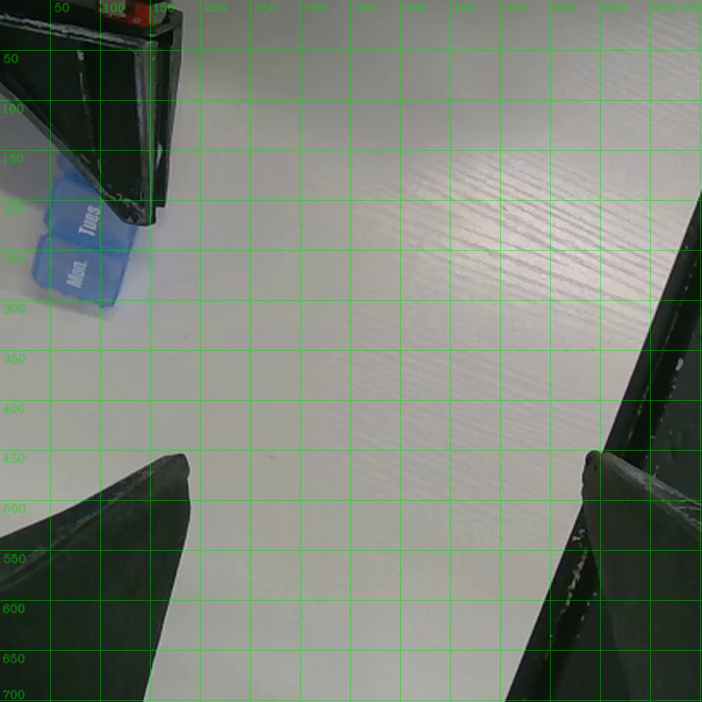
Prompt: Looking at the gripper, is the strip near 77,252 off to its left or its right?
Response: left

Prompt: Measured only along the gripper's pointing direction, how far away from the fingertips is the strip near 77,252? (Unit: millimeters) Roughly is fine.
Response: 176 mm

